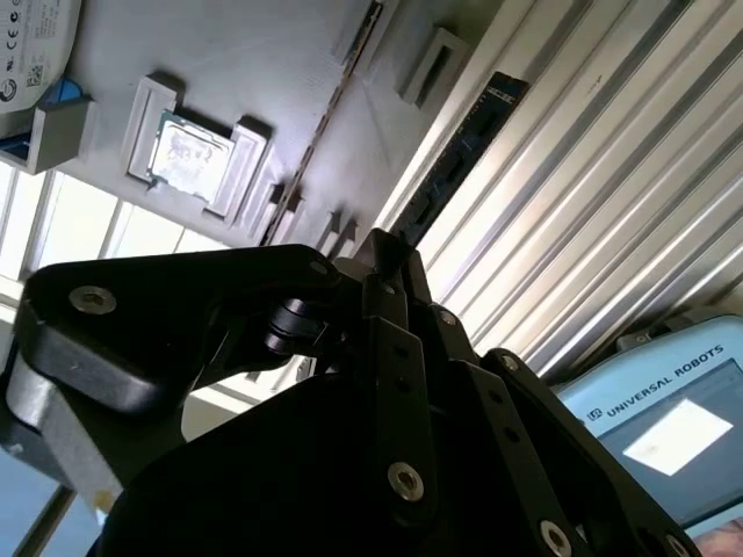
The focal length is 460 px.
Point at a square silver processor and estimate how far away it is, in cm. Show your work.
Pixel: (189, 161)
Edge pixels: (156, 143), (224, 173)
Size in pixels = sqrt((224 - 156)^2 + (173 - 143)^2) = 74 px
Physical size: about 3.6 cm
Depth = focal length * physical size / size in pixels = 460 * 3.6 / 74 = 22.4 cm
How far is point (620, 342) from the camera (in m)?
0.300
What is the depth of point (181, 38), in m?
0.218
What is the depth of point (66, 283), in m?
0.071
